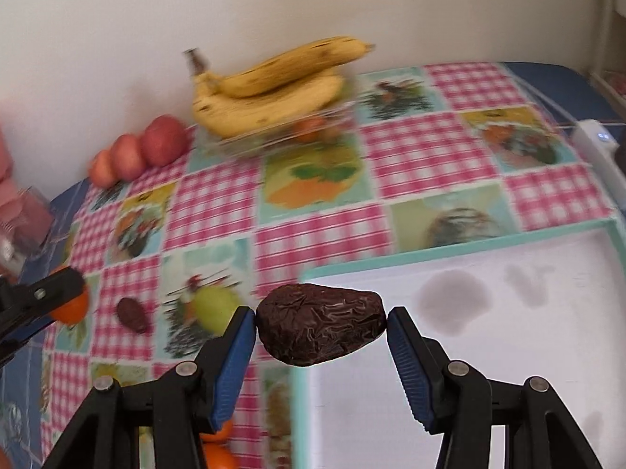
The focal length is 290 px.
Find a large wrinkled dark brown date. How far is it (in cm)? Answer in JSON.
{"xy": [308, 324], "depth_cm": 10.4}
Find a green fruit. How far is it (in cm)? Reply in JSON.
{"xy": [213, 302], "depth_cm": 21.2}
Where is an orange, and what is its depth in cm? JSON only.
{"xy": [221, 463], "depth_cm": 15.2}
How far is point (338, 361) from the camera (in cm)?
19.6
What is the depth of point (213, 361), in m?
0.076
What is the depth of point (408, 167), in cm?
26.0
